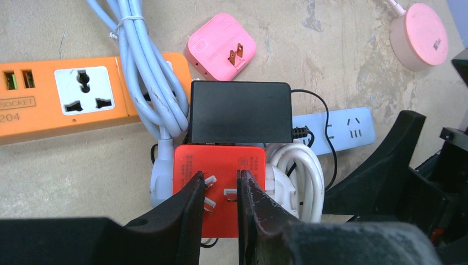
**Toward the black adapter seen at x=241, y=110 in the image: is the pink adapter seen at x=221, y=46 moved up or down?**
down

**Is the black adapter seen at x=241, y=110 too wide for the jaws at an opening of 8cm?**
No.

